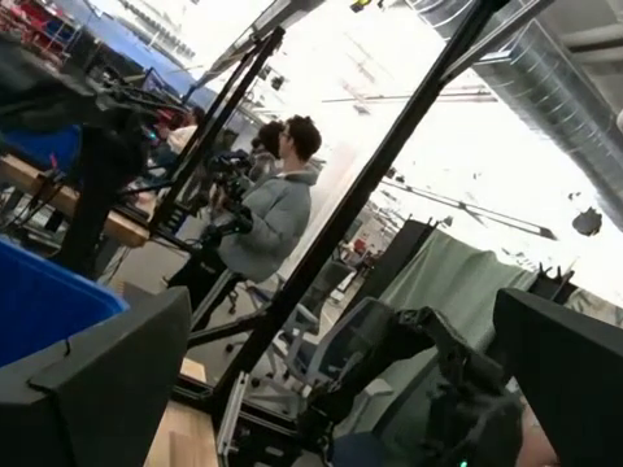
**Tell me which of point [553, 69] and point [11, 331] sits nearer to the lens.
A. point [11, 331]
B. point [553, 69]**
A

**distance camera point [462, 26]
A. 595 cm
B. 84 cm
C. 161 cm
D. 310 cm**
B

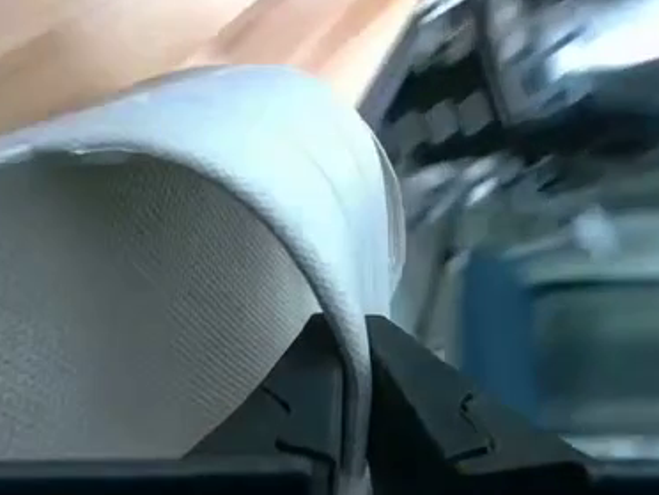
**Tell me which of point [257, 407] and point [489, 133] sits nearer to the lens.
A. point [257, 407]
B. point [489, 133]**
A

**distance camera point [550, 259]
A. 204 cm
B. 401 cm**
A

